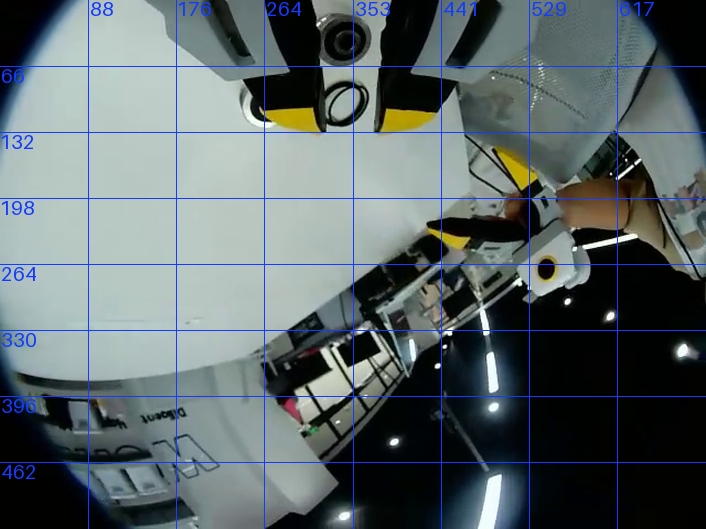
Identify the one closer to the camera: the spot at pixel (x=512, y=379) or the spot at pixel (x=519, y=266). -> It looks like the spot at pixel (x=519, y=266) is nearer.
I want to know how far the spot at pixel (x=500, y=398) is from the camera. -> 1977 mm or so.
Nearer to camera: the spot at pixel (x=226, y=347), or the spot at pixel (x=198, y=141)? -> The spot at pixel (x=198, y=141) is nearer the lens.
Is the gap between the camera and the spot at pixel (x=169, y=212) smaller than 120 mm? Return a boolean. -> False
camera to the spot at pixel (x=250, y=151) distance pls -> 176 mm.
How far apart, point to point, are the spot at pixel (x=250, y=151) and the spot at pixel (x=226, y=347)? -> Around 735 mm, point to point.
